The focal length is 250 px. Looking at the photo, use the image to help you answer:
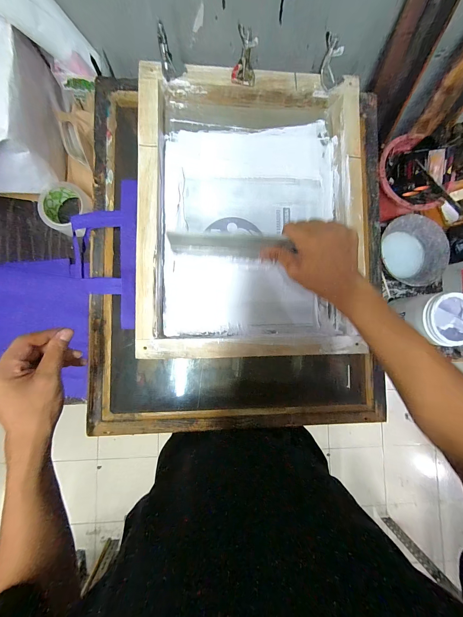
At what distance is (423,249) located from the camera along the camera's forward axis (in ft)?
1.922

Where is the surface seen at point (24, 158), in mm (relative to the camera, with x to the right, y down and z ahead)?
(-379, -275, 453)

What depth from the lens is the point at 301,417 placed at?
42.5 cm

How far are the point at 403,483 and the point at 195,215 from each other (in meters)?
1.790

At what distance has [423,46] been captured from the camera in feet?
1.382

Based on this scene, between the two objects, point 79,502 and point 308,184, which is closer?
point 308,184

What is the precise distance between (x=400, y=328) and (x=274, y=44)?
553mm

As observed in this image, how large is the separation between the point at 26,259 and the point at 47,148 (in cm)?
23.9

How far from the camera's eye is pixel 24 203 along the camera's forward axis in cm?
55.9

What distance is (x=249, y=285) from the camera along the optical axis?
0.418 metres

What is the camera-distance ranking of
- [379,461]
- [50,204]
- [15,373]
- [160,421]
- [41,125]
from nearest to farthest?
[15,373] → [160,421] → [41,125] → [50,204] → [379,461]

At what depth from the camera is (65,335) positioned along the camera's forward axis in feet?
1.009

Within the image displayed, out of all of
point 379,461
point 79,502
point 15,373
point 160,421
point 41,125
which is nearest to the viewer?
point 15,373

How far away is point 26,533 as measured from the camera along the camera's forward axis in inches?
10.65

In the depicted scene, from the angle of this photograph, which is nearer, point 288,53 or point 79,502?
point 288,53

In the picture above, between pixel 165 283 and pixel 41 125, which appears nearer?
pixel 165 283

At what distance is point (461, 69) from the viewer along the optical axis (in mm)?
462

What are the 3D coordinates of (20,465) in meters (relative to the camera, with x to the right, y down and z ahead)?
(-0.224, 0.167, 0.264)

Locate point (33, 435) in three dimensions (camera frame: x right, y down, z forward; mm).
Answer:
(-213, 137, 267)

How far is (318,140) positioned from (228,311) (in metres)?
0.345

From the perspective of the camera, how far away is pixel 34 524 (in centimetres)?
27.8

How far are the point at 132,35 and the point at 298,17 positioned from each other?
0.328 meters

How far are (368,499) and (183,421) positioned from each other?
145.7cm
